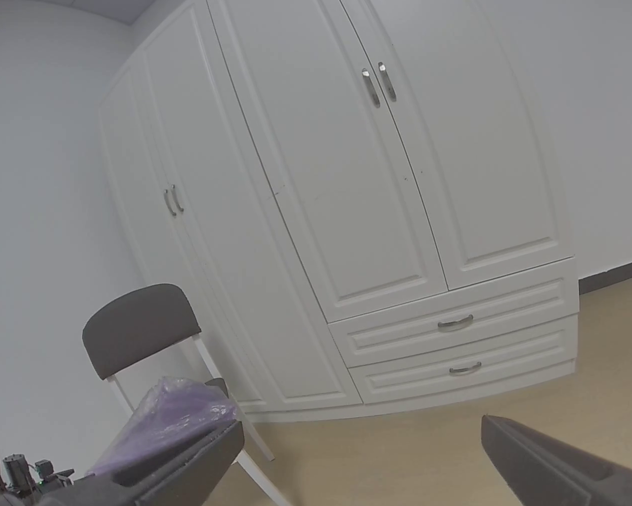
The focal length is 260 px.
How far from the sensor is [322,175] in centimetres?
73.4

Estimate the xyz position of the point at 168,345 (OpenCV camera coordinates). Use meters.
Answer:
(-0.486, 0.279, 0.760)

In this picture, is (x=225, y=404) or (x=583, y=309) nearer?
(x=225, y=404)

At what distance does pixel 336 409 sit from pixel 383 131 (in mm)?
989

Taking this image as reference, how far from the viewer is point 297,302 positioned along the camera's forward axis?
2.801 ft

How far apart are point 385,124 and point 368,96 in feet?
0.305

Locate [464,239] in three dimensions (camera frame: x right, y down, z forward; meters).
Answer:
(0.397, -0.047, 0.632)

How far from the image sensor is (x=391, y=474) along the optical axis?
586 mm

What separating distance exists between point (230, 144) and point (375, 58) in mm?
493

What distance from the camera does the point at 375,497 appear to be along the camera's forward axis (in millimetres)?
528

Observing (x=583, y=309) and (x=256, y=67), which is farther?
(x=583, y=309)

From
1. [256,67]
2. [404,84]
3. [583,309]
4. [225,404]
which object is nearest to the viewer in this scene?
[225,404]

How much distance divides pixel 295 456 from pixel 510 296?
0.958 meters

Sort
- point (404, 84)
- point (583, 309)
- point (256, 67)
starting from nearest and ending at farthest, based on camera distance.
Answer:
point (404, 84)
point (256, 67)
point (583, 309)

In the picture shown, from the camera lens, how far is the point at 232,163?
824 millimetres

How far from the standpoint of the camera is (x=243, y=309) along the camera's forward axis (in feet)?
3.090

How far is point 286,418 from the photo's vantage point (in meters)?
1.028

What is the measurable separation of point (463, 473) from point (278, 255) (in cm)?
85.6

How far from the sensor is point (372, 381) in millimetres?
827

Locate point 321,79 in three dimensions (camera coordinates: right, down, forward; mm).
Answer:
(0, -488, 676)

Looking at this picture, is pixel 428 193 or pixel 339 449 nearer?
pixel 428 193

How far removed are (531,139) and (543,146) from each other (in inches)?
1.48

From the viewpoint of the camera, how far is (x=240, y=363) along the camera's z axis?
1.026 meters
